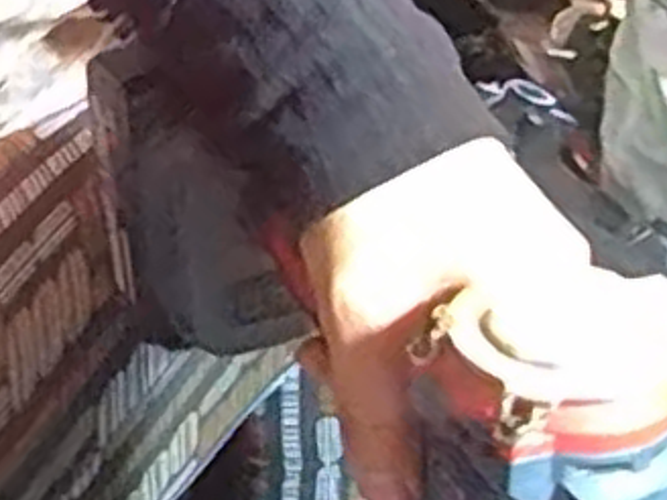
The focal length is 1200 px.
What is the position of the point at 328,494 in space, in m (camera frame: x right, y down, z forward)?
(-0.003, 0.126, 0.613)

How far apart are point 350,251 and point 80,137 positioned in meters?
0.278

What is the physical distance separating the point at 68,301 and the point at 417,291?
0.247 metres

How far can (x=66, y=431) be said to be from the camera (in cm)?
49.7

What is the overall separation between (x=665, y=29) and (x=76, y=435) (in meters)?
0.565

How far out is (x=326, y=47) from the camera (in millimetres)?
310

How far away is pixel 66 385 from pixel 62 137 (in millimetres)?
119

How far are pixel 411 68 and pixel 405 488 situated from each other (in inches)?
4.26

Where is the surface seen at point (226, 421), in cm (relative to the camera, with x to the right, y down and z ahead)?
(-5.2, 8.3, 57.5)

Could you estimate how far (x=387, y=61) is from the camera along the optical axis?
12.25 inches

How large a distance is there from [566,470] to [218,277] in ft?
0.530

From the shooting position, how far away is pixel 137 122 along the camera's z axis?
1.276 ft

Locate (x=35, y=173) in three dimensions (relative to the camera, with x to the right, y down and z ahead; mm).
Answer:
(-133, -34, 529)

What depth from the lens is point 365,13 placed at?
316mm

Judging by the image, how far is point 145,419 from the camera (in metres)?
0.522

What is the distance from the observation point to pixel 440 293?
0.977 feet

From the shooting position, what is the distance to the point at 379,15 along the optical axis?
319 millimetres

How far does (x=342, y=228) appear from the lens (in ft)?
0.986
